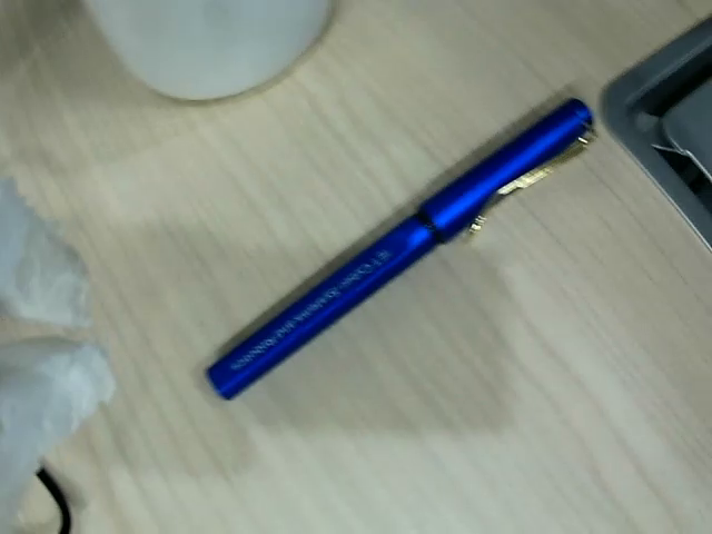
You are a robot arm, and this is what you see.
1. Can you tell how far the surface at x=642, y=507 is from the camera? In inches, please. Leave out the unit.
6.3
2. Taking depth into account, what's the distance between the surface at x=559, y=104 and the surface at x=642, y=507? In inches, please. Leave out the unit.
5.0
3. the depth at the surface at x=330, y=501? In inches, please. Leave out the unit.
6.6
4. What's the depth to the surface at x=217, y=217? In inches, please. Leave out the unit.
7.6
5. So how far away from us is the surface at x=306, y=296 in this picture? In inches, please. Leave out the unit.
7.1
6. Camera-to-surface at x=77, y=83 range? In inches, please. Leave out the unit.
8.5
